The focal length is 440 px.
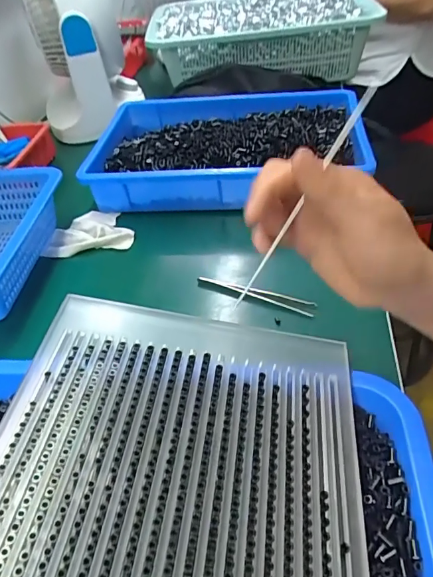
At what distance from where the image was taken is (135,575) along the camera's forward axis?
22.7cm

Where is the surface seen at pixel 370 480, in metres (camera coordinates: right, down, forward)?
(0.102, 0.127, 0.292)

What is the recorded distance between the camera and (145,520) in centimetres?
24.7

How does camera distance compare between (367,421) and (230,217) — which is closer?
(367,421)

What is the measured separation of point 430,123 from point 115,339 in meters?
1.305

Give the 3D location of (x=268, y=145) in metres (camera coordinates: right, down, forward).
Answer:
(0.070, -0.192, 0.595)

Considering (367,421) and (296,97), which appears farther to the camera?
(296,97)

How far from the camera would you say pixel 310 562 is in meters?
0.240

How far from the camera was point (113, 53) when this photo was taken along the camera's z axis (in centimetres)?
79.2

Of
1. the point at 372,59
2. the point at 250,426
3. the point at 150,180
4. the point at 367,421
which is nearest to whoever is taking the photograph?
the point at 250,426

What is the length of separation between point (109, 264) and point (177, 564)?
368mm

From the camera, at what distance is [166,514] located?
0.250m

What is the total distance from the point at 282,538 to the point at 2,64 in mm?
914

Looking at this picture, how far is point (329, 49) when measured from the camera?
0.813 m

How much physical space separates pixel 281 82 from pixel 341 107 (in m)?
0.113

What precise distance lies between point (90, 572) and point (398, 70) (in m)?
1.335

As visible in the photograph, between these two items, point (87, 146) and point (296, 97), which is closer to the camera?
point (296, 97)

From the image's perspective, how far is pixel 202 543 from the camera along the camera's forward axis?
241 millimetres

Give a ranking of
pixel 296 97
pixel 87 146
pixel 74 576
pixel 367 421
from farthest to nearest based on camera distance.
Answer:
1. pixel 87 146
2. pixel 296 97
3. pixel 367 421
4. pixel 74 576

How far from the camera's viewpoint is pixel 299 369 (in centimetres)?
33.4

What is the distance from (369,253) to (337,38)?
2.388 ft

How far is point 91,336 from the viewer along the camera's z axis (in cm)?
33.2

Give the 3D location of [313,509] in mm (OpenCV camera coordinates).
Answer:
(57, 130, 260)
